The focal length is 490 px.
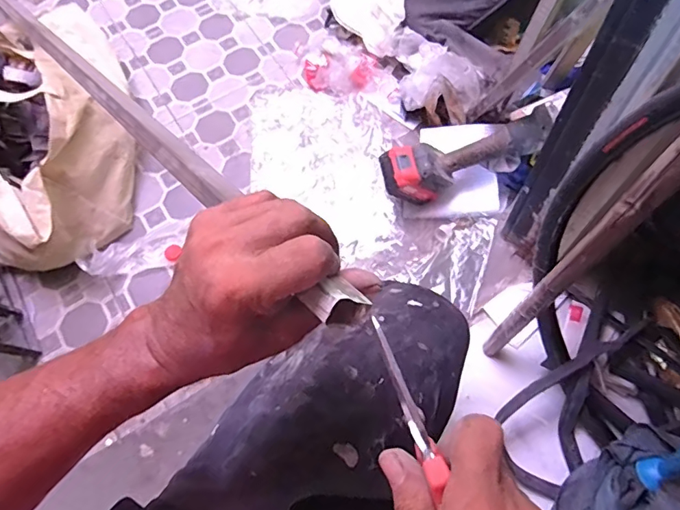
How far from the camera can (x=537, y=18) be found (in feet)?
2.548

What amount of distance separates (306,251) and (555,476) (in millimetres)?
599

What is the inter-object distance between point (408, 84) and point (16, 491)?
844 millimetres

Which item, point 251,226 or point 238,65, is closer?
point 251,226

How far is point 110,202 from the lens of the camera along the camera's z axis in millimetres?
937

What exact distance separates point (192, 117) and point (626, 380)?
944mm

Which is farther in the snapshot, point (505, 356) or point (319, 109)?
point (319, 109)

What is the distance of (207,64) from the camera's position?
1113 millimetres

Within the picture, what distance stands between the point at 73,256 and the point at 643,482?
94.6 cm

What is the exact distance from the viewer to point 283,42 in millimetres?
1116

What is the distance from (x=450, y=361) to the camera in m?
0.482

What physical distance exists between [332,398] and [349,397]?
0.60 inches

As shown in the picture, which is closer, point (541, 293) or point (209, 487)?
point (209, 487)

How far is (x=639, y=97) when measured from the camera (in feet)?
1.356

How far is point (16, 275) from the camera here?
3.084 ft

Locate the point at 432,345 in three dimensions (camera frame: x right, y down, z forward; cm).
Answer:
(9.1, 8.8, 47.1)

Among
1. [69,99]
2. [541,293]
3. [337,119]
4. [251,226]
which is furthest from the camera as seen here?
[337,119]

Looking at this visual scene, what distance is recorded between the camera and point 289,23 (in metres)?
1.131

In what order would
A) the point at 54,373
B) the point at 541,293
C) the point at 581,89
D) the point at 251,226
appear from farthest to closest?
the point at 541,293 > the point at 581,89 > the point at 54,373 > the point at 251,226

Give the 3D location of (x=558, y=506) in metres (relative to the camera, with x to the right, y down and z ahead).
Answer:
(0.297, 0.341, 0.639)

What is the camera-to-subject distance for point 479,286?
0.777 meters

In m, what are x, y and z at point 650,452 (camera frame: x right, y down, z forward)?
(0.400, 0.255, 0.595)

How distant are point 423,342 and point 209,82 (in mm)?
847
